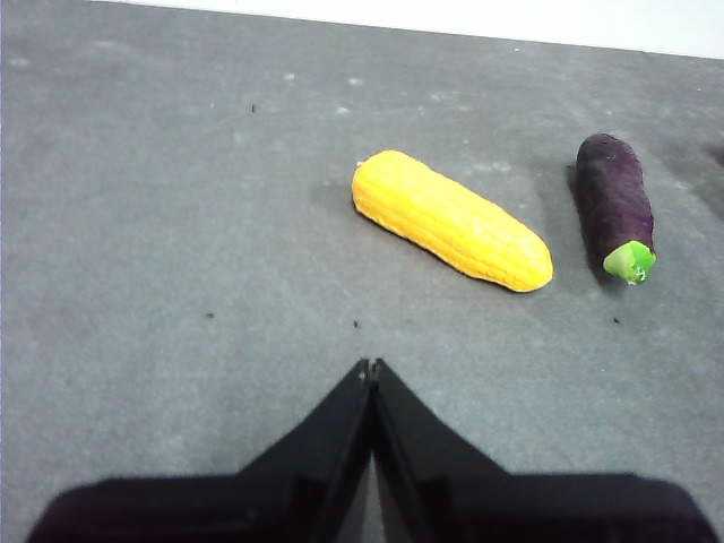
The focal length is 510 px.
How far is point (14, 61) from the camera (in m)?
0.448
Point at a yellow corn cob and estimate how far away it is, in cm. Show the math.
Position in the image: (405, 197)
Edges: (358, 168), (550, 279)
Span in the image = sqrt((550 - 358)**2 + (279 - 168)**2) = 222 px
True span ~ 13.1 cm
Depth = focal length * true span / span in the image = 510 * 13.1 / 222 = 30.1 cm
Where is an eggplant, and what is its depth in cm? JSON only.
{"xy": [612, 200], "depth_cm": 33.1}
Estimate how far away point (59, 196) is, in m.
0.311
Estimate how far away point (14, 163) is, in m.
0.331
